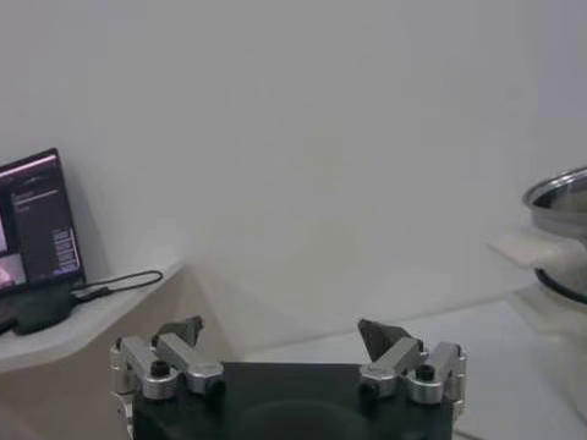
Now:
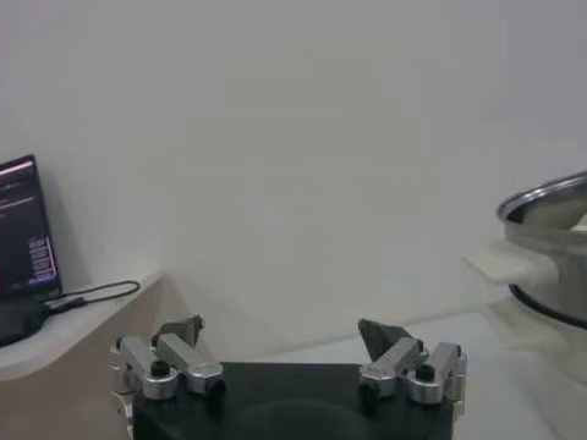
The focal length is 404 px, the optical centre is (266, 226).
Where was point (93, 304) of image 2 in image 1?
[118, 294]
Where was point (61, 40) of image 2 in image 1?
[82, 35]
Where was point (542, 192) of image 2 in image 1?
[569, 179]
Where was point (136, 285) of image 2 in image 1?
[159, 275]
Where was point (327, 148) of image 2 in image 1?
[346, 138]
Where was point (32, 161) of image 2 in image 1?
[55, 155]
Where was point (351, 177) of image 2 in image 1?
[371, 167]
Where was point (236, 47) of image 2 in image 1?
[255, 37]
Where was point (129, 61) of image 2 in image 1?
[148, 54]
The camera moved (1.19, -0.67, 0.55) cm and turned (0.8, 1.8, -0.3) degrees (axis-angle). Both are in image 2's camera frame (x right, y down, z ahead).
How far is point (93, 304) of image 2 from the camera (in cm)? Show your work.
Match in image 1: (118, 294)
Lens distortion: small
Corrected for the turn = (118, 294) rotated by (-0.8, -1.8, 0.3) degrees = (103, 300)
Shift in x = 103 - 93 = 10 px
Pixels from centre = 103 - 266 = -163 px
Depth = (focal length × move right - pixels from centre × move ahead) / shift = (404 × 1.19 - (-163) × 0.55) / 10 = (480.76 - (-89.65)) / 10 = 570.41 / 10 = 57.0 cm
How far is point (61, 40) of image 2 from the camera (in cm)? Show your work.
Match in image 1: (82, 35)
Lens distortion: small
Corrected for the turn = (82, 35) rotated by (-0.8, -1.8, 0.3) degrees = (69, 38)
Shift in x = 69 - 61 = 8 px, too small to triangulate
Depth by eye ≈ 69.1 cm
